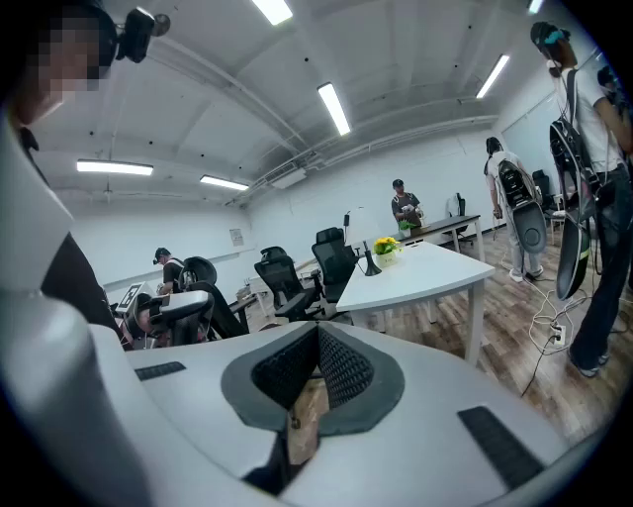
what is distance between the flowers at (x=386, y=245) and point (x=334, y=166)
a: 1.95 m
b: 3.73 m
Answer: b
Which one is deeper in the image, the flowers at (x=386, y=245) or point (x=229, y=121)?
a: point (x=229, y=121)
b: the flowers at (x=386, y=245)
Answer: a
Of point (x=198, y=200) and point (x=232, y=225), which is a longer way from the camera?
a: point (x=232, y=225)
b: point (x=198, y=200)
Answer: a
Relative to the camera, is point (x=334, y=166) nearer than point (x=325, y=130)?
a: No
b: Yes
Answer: a
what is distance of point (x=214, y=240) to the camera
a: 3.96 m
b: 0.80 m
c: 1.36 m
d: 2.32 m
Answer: a
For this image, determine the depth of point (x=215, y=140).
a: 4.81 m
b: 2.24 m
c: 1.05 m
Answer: b
